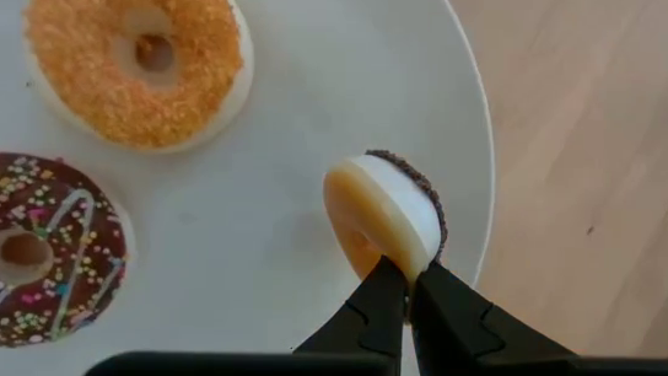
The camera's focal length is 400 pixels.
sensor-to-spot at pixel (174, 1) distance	3 in
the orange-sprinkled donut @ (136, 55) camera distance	3 in
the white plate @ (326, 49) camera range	5 in
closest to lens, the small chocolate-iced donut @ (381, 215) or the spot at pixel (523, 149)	the small chocolate-iced donut @ (381, 215)
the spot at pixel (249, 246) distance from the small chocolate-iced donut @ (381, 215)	2 in
